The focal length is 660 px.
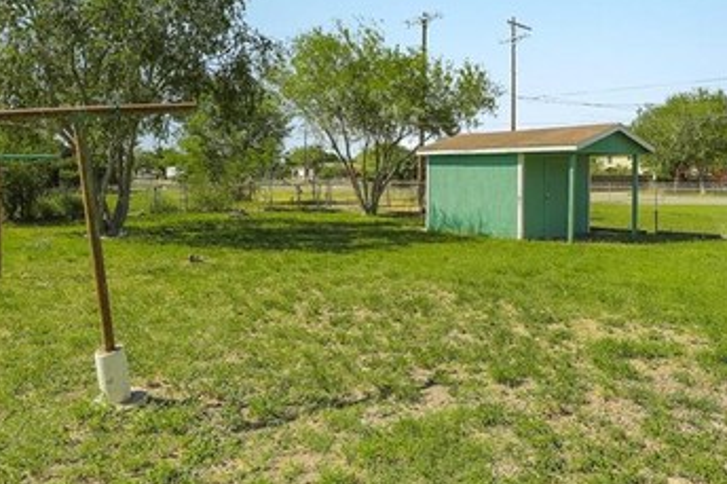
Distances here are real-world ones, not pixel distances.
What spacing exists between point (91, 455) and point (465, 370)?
2801mm

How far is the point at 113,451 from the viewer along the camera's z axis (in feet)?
13.4

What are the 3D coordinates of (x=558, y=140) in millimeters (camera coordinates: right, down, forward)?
(4533, -2374, 14943)

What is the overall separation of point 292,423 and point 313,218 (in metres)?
17.5

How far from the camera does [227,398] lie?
496 centimetres

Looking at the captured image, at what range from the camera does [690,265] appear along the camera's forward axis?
10901 mm

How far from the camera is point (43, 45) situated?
13951 millimetres

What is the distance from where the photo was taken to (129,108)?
4341 mm

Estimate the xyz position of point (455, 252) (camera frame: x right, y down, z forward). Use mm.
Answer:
(1790, 164, 12828)

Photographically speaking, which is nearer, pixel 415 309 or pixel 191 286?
pixel 415 309

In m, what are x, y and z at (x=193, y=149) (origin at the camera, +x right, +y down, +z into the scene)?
(-6.74, -3.77, 26.28)

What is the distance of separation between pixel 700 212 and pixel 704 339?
20075 mm

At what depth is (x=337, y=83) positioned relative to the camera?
21.6 meters

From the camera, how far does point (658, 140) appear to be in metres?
52.3

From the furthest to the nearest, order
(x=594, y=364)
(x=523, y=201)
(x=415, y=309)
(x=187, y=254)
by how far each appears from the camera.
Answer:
(x=523, y=201), (x=187, y=254), (x=415, y=309), (x=594, y=364)

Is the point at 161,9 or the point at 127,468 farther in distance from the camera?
the point at 161,9

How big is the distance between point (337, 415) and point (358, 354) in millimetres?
1424

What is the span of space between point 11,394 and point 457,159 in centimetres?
1378

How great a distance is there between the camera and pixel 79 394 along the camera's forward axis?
5.10m

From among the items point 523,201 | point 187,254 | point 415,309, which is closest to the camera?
point 415,309

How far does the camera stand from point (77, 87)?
564 inches

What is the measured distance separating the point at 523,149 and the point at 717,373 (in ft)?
34.8

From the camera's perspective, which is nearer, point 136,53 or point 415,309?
point 415,309
